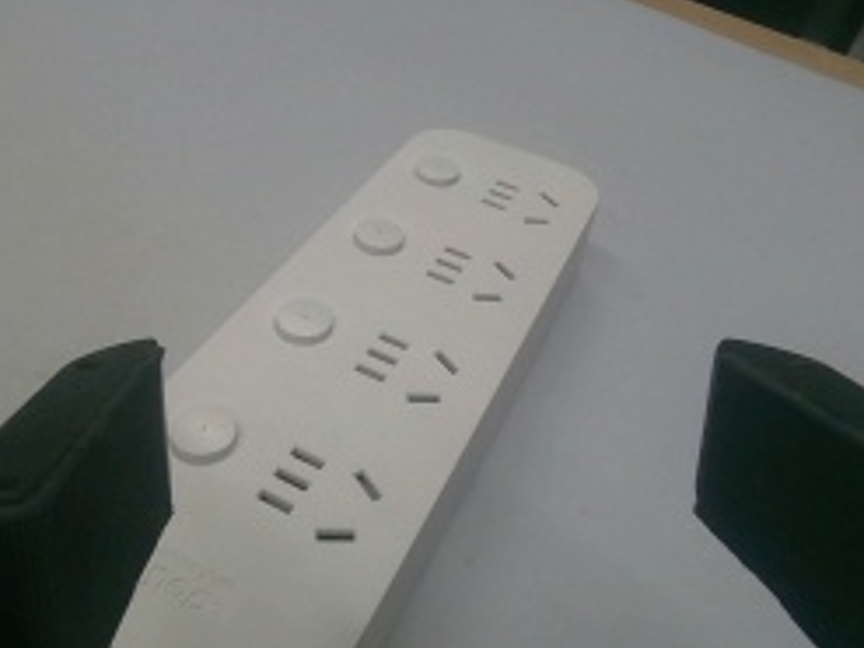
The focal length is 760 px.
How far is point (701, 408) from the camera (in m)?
0.227
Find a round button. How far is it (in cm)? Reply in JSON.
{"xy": [204, 429], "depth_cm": 16.2}
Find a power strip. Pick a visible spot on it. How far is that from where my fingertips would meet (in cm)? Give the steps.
Where the fingertips would meet: at (408, 380), depth: about 11.2 cm
Power strip: at (337, 397), depth: about 17.5 cm
Ahead = object depth - fingertip depth = 17.5 - 11.2 = 6.3 cm
Right of the fingertips: about -1.1 cm
Down from the fingertips: about 0.8 cm
Total distance = sqrt(ahead^2 + right^2 + down^2) = sqrt(6.3^2 + (-1.1)^2 + 0.8^2) = 6.4 cm
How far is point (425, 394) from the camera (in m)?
0.178
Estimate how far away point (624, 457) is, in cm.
21.1
